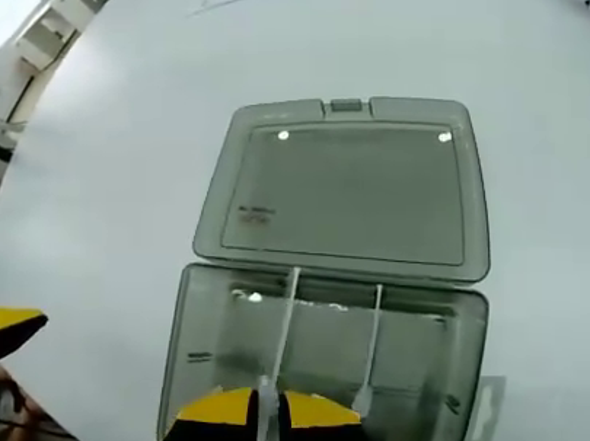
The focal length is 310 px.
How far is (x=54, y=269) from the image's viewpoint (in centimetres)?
27.2

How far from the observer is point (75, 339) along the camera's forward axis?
230mm

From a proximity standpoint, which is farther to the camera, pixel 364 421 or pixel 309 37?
pixel 309 37

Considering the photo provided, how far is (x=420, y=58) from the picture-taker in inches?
8.87

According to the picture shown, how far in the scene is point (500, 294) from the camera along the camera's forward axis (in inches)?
5.99

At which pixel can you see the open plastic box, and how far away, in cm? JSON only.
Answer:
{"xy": [178, 364], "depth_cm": 15.0}

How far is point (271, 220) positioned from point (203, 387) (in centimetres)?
11.6

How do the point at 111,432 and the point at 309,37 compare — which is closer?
the point at 111,432

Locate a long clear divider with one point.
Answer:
(283, 318)

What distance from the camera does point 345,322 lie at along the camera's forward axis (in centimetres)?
17.2

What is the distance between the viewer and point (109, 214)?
0.266 meters

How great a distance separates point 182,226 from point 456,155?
201mm

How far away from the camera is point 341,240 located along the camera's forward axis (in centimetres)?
16.4

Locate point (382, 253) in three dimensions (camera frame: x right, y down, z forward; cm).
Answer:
(4.5, 1.6, 15.4)

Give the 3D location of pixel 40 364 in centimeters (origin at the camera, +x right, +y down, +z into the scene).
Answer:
(-29.5, 16.0, 23.7)

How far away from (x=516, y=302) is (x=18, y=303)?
534mm

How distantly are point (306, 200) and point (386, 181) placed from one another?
0.158 ft

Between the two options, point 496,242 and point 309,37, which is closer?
point 496,242

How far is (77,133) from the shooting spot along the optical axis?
1.156ft
